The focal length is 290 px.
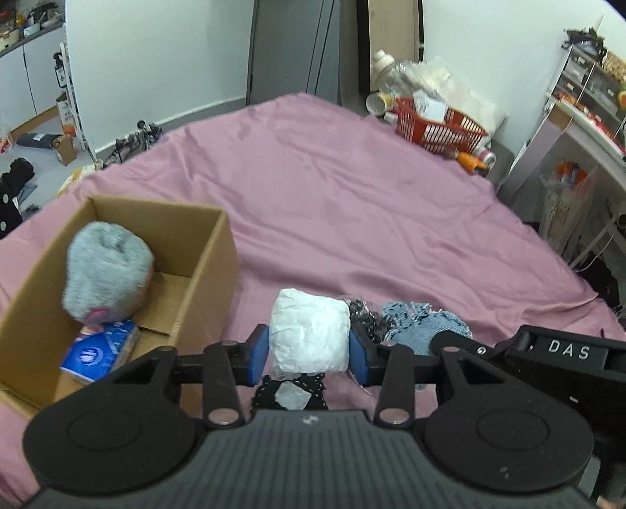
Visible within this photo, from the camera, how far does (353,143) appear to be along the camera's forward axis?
466mm

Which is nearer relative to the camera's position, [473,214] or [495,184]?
[473,214]

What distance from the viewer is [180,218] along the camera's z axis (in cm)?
22.3

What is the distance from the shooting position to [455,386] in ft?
0.222

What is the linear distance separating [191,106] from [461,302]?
1.501 metres

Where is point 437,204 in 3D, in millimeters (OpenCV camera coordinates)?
(191, -84, 399)

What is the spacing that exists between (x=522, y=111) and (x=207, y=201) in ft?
3.014

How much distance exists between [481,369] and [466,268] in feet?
0.933

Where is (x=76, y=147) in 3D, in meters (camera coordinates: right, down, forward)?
(-1.198, -0.584, 1.050)

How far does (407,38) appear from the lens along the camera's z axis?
2.238 ft

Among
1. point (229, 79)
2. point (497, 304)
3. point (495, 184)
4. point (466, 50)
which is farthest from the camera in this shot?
point (229, 79)

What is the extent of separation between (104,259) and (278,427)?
20.5cm

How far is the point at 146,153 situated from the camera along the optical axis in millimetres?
400

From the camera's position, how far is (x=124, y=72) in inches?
34.03

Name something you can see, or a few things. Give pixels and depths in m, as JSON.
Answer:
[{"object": "blue tissue pack", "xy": [99, 352], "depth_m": 0.184}, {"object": "pink sheet", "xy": [351, 204], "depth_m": 0.371}, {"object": "white wad", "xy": [311, 333], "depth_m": 0.134}]

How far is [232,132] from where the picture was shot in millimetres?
447

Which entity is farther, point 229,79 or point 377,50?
point 229,79

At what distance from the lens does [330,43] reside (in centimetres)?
95.5
